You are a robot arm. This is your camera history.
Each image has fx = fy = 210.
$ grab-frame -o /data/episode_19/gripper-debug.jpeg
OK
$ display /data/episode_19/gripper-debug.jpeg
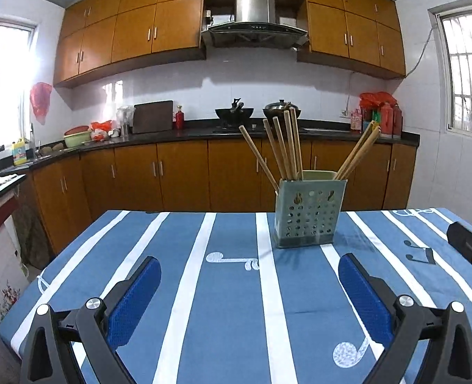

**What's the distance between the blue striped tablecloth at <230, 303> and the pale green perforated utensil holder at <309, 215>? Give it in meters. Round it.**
Approximately 0.2 metres.

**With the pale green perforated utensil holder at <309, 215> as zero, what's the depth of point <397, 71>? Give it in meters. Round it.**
Roughly 1.0 metres.

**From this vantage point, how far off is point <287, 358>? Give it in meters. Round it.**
About 0.2 metres.

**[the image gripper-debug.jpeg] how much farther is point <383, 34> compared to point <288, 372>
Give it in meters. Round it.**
by 1.1 metres

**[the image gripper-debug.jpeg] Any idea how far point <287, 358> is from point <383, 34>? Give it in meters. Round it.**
Just about 2.5 metres.

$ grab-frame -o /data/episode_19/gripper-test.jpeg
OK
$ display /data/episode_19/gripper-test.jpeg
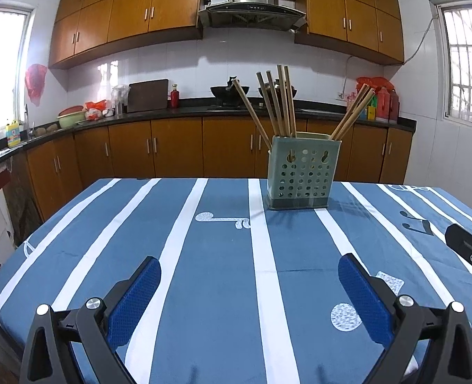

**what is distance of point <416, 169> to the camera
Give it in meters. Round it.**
About 1.5 metres from the camera.

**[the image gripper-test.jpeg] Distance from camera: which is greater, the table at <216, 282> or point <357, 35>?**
Point <357, 35> is more distant.

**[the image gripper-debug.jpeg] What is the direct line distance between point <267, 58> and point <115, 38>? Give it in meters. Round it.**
That's roughly 1.5 metres.

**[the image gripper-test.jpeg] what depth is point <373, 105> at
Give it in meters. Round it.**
Around 1.7 metres.

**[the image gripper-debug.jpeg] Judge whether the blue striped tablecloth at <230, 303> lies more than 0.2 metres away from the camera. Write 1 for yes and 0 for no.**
1

